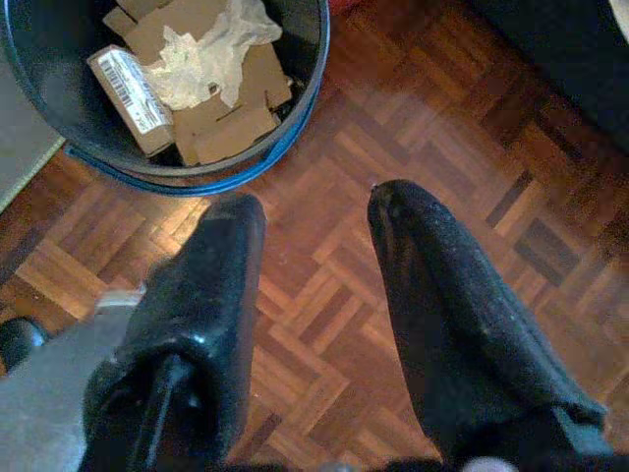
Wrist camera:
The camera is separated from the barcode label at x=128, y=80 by 44.1 centimeters.
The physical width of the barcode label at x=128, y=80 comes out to 3.3 centimeters.
